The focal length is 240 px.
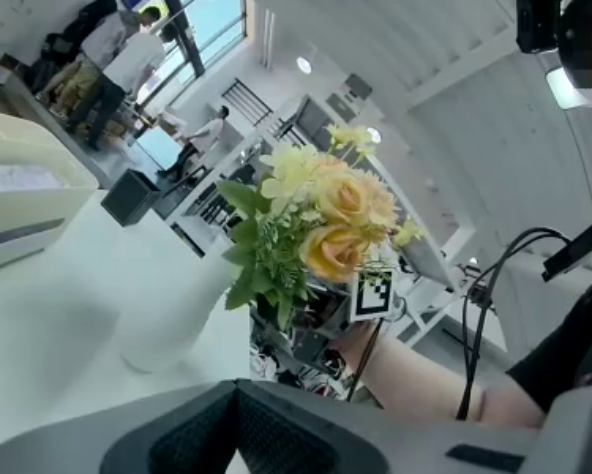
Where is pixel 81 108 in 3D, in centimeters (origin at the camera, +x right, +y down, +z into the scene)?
(-203.7, -141.7, 166.1)

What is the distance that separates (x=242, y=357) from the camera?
0.500 m

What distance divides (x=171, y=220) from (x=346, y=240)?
144.3 cm

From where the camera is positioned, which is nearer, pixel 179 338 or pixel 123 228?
pixel 179 338

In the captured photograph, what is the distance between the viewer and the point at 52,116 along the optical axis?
1.502 m

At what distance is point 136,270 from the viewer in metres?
0.399

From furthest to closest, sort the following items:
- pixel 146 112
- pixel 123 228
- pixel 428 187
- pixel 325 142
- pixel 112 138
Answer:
pixel 428 187 → pixel 146 112 → pixel 112 138 → pixel 325 142 → pixel 123 228

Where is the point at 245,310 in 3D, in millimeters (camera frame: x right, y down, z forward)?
(-167, 253, 780)

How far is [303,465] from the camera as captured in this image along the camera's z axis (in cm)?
6.0

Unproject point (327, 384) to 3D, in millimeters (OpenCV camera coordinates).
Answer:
(345, 1321, 1974)

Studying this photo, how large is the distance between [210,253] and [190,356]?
22.8 centimetres

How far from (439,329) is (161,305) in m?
6.457

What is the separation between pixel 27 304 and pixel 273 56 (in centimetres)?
815.3

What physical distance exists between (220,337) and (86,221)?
388mm

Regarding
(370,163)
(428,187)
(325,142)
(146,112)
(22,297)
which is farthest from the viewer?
(428,187)

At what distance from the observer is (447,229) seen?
20.527ft

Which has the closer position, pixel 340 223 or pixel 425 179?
pixel 340 223

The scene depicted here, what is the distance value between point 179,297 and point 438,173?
2.870 m

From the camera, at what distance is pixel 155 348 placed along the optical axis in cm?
22.6

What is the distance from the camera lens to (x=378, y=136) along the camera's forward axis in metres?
6.409

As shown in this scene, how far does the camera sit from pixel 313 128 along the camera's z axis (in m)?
1.908

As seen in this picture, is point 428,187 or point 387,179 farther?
point 428,187

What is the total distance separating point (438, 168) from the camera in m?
2.429
